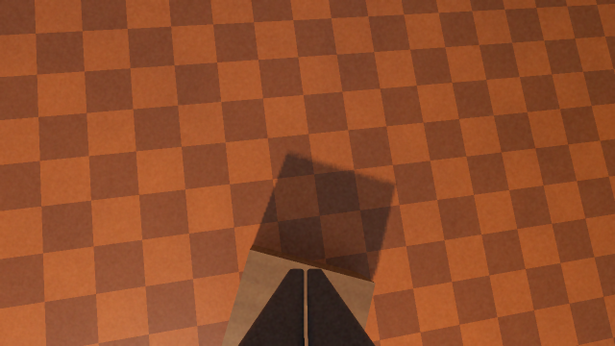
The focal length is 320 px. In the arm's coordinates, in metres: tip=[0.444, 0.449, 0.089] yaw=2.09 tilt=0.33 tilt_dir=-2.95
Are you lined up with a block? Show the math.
Block: pixel (271, 274)
Where the gripper would land: (288, 251)
Error right in the picture: about -0.011 m
Error up in the picture: about -0.007 m
Picture right, in the arm's axes = (cos(yaw), sin(yaw)) = (cos(2.09), sin(2.09)) = (-0.496, 0.868)
Picture up, in the arm's axes = (-sin(yaw), cos(yaw)) = (-0.868, -0.496)
Move = error right * picture right + error up * picture up = -0.011 * (-0.496, 0.868) + (-0.007) * (-0.868, -0.496) = (0.012, -0.006) m
Target = tip + move = (0.444, 0.449) + (0.012, -0.006) = (0.456, 0.443) m
Length of the move = sqrt(0.012^2 + (-0.006)^2) = 0.013 m
Lined up (within 0.02 m)? 0.013 < 0.02, so yes
